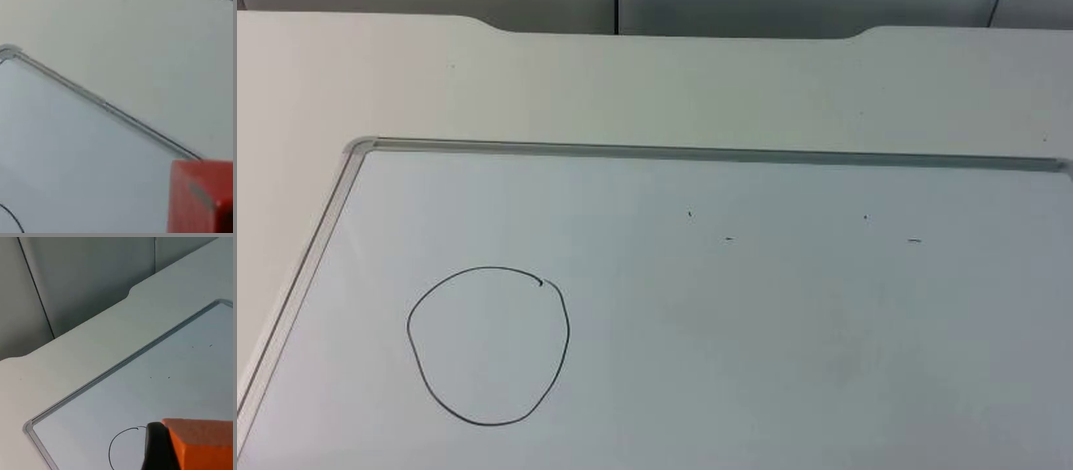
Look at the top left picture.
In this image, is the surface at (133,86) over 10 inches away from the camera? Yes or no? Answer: yes
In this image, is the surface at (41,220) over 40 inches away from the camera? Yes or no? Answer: no
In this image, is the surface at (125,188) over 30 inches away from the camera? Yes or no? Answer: no
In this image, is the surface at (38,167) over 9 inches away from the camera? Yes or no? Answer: yes
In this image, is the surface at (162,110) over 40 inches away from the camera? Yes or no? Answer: no
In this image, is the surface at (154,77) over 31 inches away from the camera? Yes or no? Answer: no
